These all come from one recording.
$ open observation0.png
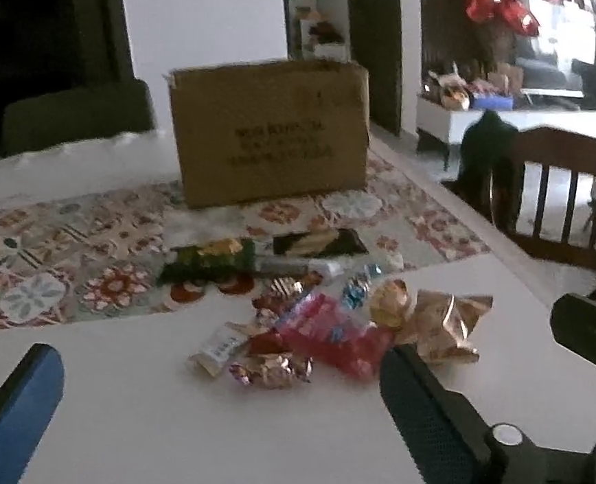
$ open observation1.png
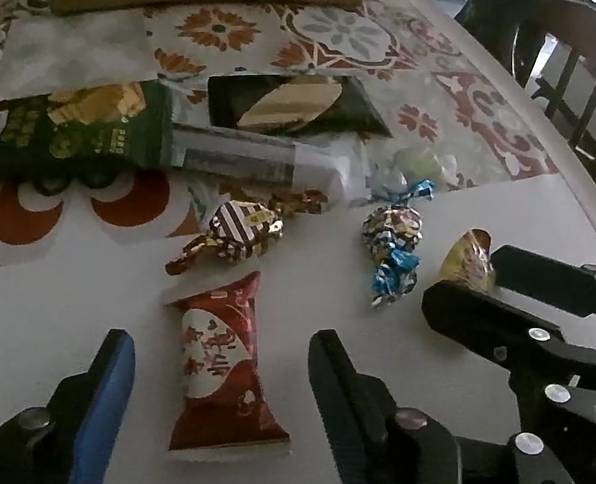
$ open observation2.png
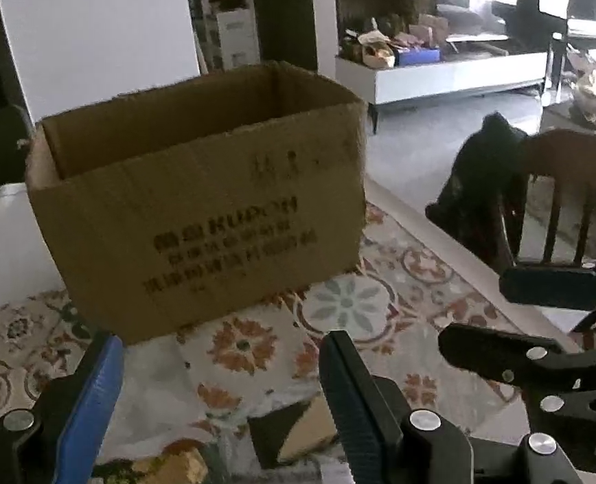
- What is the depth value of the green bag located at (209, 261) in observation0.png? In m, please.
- roughly 0.373m
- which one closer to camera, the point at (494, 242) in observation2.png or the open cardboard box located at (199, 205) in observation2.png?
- the open cardboard box located at (199, 205) in observation2.png
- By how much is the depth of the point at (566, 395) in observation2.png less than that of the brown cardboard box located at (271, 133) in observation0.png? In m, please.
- 0.375m
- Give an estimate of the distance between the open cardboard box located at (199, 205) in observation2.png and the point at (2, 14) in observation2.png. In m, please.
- roughly 1.201m
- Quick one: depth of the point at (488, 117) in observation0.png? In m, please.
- roughly 0.594m
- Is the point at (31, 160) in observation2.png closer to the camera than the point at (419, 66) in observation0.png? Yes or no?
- yes
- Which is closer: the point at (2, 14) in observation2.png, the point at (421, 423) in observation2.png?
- the point at (421, 423) in observation2.png
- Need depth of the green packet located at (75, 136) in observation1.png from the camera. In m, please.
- roughly 0.142m
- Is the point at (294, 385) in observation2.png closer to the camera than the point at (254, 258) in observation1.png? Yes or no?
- no
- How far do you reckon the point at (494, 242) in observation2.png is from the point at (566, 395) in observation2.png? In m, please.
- roughly 0.393m
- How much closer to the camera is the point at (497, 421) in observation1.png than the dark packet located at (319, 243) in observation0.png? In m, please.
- 0.266m
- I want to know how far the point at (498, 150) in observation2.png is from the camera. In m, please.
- roughly 0.449m
